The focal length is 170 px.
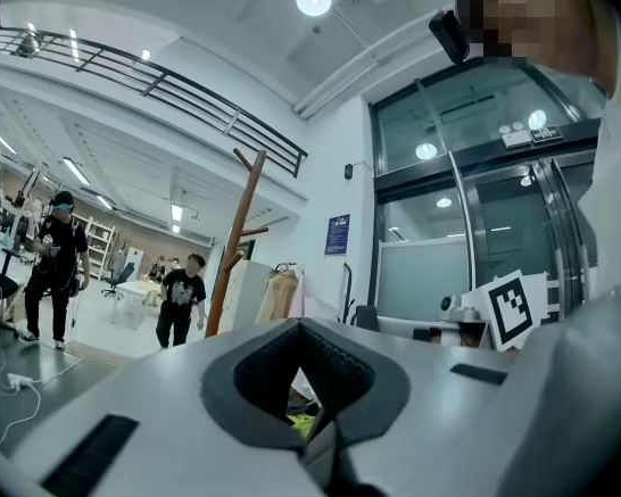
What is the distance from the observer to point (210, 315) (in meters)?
0.400

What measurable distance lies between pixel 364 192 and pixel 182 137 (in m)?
2.205

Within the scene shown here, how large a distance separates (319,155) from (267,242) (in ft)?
5.972

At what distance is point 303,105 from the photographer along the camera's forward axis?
113.35 inches

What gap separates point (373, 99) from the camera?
2425mm

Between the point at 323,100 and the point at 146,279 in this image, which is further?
the point at 146,279

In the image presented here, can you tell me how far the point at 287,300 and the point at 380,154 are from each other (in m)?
2.356

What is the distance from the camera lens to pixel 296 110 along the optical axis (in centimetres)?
301.4

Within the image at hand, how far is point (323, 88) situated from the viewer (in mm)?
2429

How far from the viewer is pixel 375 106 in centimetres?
250.1

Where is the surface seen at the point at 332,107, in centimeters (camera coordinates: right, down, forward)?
(48.7, -278.9, 278.4)

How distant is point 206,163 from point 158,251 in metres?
4.436

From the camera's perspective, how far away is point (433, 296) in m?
1.381

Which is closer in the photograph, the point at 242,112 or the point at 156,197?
the point at 242,112

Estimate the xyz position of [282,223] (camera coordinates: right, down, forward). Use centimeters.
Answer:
(-48.1, -43.3, 291.6)

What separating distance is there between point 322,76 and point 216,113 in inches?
87.15

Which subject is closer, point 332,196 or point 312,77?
point 332,196

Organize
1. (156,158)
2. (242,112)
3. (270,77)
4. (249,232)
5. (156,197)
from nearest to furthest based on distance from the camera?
(249,232) → (156,158) → (242,112) → (270,77) → (156,197)

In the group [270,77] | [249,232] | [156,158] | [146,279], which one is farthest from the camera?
[146,279]

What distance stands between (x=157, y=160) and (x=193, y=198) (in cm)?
117.3

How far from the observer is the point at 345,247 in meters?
1.811

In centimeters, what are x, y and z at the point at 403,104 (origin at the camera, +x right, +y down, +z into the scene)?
(161.1, -238.2, 215.3)

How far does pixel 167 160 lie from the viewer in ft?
4.928
